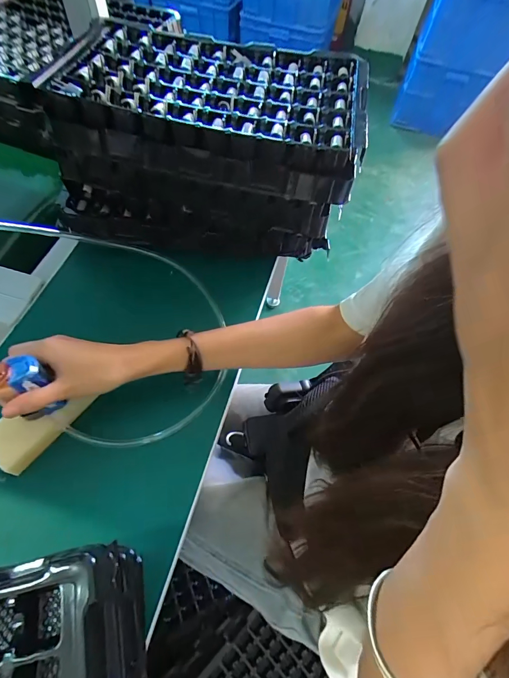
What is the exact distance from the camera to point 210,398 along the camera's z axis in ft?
1.369

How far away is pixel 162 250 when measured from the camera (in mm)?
522

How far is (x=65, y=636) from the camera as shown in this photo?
224 millimetres

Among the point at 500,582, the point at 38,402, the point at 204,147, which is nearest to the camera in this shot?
the point at 500,582

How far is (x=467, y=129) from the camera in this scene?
0.290ft

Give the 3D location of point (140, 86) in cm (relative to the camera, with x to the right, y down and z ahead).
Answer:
(-12.6, -27.9, 39.1)

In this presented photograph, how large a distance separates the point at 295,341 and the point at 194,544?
0.908ft

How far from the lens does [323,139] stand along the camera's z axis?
376 mm

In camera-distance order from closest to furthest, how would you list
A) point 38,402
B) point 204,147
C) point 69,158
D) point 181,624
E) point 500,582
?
point 500,582 → point 38,402 → point 204,147 → point 69,158 → point 181,624

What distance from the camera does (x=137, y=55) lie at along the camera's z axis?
16.72 inches

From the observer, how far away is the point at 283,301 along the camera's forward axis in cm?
143.5

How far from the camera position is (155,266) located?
537 mm

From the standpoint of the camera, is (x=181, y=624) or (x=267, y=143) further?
(x=181, y=624)

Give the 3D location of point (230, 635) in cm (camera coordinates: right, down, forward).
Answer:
(-5.0, 61.5, 73.5)

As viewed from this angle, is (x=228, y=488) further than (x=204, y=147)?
Yes

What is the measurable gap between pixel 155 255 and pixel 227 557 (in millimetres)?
412

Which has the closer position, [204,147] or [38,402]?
[38,402]

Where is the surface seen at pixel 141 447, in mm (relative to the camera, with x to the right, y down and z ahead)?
(-125, 120, 392)

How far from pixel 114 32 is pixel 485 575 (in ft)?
1.983

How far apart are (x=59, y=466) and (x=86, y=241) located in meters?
0.292

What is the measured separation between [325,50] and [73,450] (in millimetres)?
2144

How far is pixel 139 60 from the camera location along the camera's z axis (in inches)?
16.70

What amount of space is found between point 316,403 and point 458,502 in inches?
12.87
